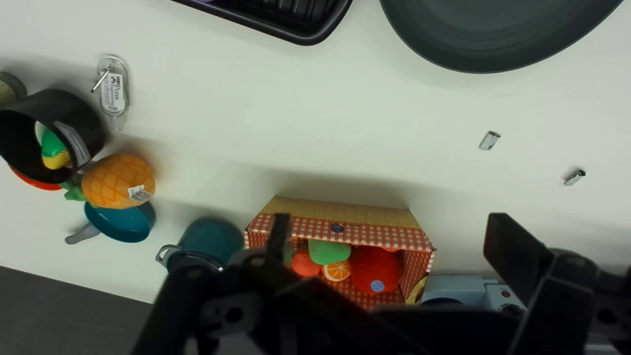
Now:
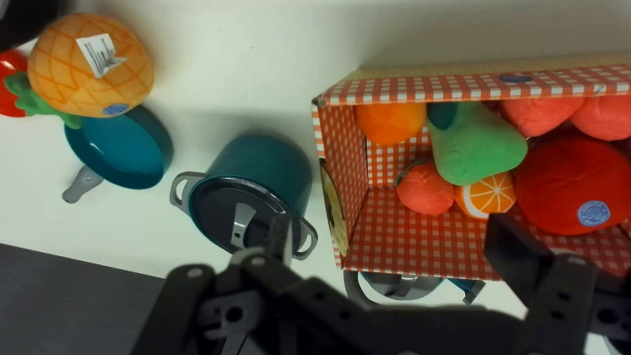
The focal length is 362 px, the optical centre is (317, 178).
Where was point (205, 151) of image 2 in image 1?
[178, 222]
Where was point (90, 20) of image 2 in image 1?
[127, 164]
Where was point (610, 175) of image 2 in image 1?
[385, 268]
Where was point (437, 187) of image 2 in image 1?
[310, 263]
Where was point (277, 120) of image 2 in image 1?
[226, 213]
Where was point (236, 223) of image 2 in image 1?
hidden
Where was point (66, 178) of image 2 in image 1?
[71, 227]
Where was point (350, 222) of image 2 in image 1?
hidden
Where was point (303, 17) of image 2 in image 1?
[246, 170]
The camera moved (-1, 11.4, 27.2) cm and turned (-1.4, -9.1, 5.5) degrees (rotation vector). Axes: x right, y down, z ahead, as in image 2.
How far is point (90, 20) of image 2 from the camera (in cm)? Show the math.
Match in image 1: (127, 164)
Lens distortion: small
With the camera's turn undone = (127, 164) rotated by (1.4, 9.1, -5.5) degrees = (194, 171)
Parallax in y = 171 - 20 = 151 px
Pixels from centre = 171 - 178 = -7 px
Depth = (focal length * move down - pixels from centre * move ahead) / parallax = (362 * 11.4 - (-7) * 27.2) / 151 = (4126.8 - (-190.4)) / 151 = 4317.2 / 151 = 28.6 cm
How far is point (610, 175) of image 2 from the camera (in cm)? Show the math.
Match in image 1: (385, 268)
Lens distortion: small
With the camera's turn undone = (385, 268) rotated by (1.4, 9.1, -5.5) degrees = (455, 253)
Parallax in x = 455 - 610 = -155 px
Pixels from centre = 455 - 317 = 138 px
Depth = (focal length * move right - pixels from centre * move ahead) / parallax = (362 * (-1) - 138 * 27.2) / (-155) = (-362 - 3753.6) / (-155) = -4115.6 / (-155) = 26.6 cm
